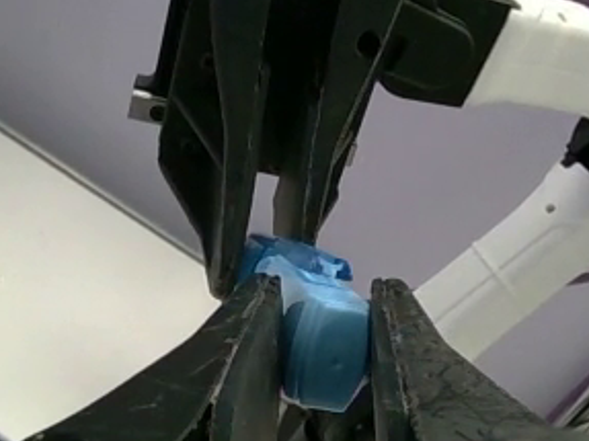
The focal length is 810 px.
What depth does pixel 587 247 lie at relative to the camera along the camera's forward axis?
51.5cm

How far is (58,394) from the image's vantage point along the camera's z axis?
1.923 ft

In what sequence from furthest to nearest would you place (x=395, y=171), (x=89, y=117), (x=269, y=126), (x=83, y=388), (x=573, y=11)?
(x=89, y=117)
(x=395, y=171)
(x=83, y=388)
(x=573, y=11)
(x=269, y=126)

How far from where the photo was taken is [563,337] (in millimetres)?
838

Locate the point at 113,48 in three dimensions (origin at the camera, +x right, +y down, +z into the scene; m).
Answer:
(-0.184, -0.178, 0.838)

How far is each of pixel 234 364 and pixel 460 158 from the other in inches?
28.51

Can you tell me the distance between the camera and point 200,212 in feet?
0.793

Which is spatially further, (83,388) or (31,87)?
(31,87)

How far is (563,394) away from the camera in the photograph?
860 mm

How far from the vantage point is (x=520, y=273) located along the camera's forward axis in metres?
0.527

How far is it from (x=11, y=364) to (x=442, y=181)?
1.445 feet

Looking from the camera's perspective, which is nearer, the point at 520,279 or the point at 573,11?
the point at 573,11

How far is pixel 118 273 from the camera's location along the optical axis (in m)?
0.744

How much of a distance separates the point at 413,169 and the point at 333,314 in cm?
69.4

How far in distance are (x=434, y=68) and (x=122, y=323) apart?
42.9 centimetres

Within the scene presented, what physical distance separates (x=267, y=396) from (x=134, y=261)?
2.307 ft

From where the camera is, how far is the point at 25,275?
673 mm

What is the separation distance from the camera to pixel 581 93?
0.425m

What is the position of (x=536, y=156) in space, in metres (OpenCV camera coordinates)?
(0.241, -0.063, 0.782)

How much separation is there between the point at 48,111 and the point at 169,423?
848 mm

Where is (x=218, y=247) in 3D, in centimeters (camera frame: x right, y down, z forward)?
(-1.9, 0.7, 21.3)

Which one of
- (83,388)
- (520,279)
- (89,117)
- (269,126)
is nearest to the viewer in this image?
(269,126)

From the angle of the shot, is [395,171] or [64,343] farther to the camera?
[395,171]
